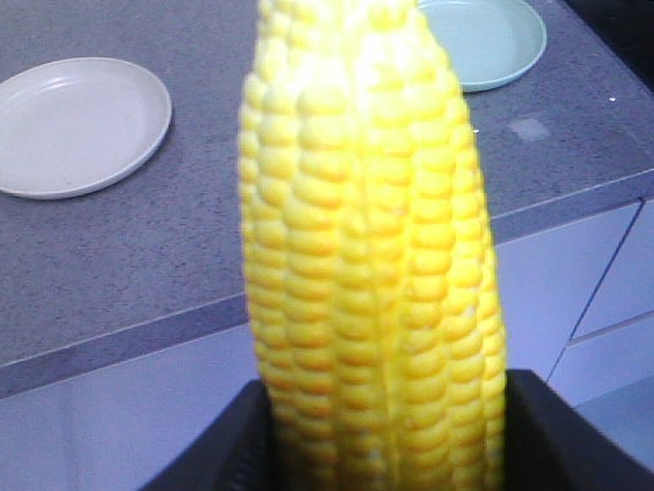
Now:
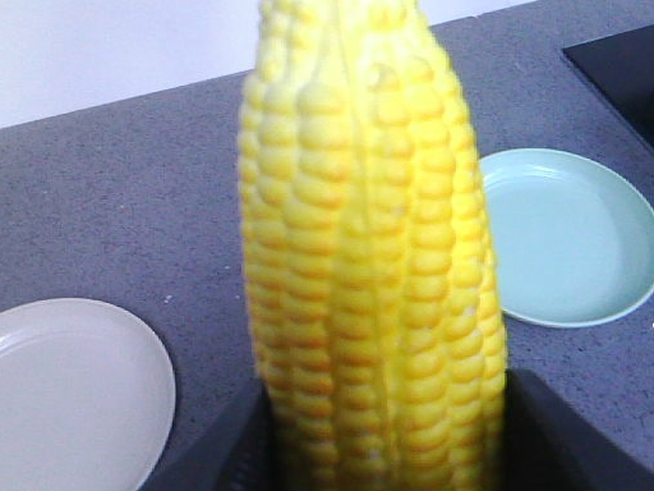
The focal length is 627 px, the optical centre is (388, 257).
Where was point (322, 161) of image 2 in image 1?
moved
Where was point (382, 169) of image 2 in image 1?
moved
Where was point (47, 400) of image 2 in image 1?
[79, 120]
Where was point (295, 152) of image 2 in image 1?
moved
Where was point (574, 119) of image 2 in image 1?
out of view
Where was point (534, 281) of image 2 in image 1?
hidden
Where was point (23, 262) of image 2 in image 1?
[62, 47]
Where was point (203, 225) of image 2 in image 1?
[196, 29]
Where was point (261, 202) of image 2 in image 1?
moved
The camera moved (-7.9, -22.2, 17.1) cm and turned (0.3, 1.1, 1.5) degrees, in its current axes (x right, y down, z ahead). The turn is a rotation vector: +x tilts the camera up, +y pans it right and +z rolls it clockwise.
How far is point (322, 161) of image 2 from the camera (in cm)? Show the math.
Same point in image 1: it moved, so can't triangulate
Depth by eye ~ 8.5 cm
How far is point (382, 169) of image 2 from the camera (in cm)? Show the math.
Same point in image 1: it moved, so can't triangulate
Depth by eye ~ 8.6 cm
